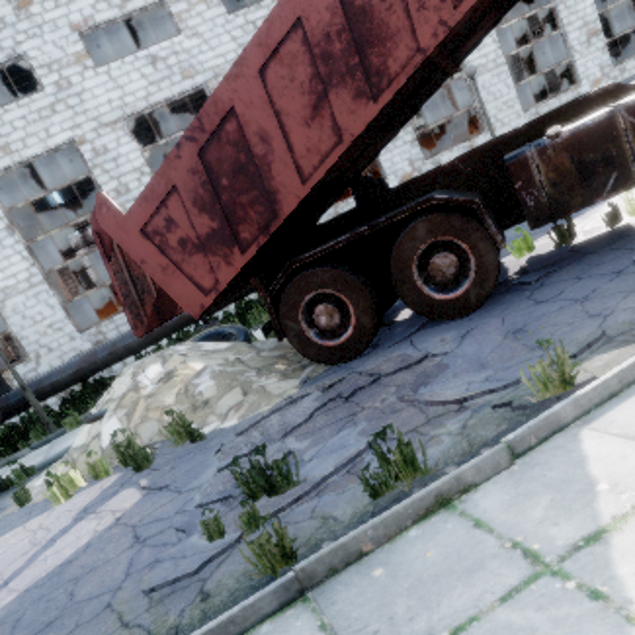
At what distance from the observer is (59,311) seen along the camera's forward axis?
805 inches

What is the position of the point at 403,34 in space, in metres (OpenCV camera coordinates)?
(0.89, -2.75, 6.78)

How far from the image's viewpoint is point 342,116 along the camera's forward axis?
23.3 ft

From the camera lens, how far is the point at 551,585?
256cm

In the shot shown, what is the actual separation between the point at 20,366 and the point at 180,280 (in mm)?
14289

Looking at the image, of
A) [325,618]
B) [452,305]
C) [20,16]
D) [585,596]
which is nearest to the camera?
[585,596]

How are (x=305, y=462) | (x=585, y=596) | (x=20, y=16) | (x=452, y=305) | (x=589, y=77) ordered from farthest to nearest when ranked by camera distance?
(x=589, y=77), (x=20, y=16), (x=452, y=305), (x=305, y=462), (x=585, y=596)

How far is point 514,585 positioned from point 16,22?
2210cm

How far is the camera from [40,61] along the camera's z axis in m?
20.4

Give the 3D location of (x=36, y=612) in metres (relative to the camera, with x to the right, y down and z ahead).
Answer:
(-2.35, 2.48, 5.01)

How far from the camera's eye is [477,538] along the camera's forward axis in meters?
3.15

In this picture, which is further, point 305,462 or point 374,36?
point 374,36

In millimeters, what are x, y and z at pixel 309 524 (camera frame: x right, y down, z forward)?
(-51, 1472, 4227)

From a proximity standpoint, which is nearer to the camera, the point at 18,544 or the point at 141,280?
the point at 18,544

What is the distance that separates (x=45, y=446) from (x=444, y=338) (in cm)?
1045

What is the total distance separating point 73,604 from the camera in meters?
4.80

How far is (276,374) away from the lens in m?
8.79

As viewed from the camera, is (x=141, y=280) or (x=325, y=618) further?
(x=141, y=280)

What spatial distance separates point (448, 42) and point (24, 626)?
23.4 feet

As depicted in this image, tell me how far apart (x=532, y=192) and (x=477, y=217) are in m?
0.77

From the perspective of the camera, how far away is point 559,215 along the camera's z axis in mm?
6720

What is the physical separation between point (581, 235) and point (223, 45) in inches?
638

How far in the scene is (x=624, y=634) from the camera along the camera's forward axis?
2.13m
